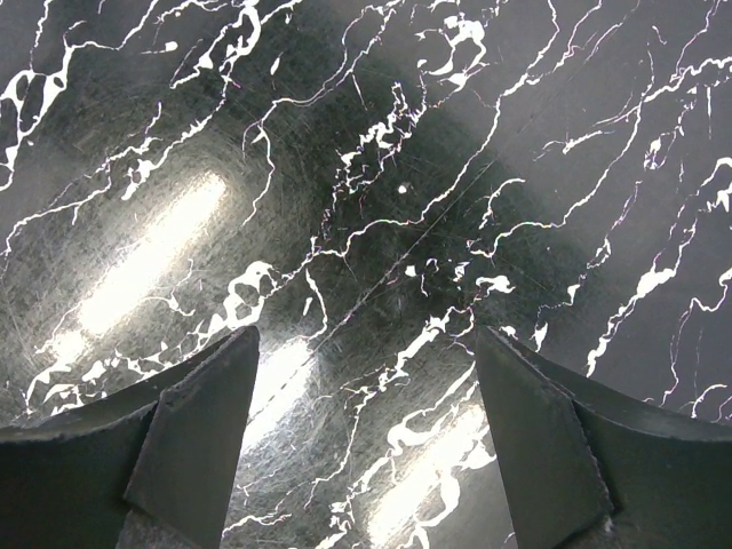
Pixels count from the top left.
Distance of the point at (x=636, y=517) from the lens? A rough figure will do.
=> Depth: 6 cm.
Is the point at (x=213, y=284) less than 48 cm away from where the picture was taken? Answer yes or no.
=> Yes.
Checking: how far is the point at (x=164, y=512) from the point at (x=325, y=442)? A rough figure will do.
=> ~20 cm
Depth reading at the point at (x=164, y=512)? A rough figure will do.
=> It's roughly 8 cm from the lens.
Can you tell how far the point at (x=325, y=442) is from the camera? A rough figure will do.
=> Maybe 27 cm.
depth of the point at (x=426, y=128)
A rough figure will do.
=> About 27 cm from the camera.
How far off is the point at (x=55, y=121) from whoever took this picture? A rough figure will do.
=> That's 25 cm.
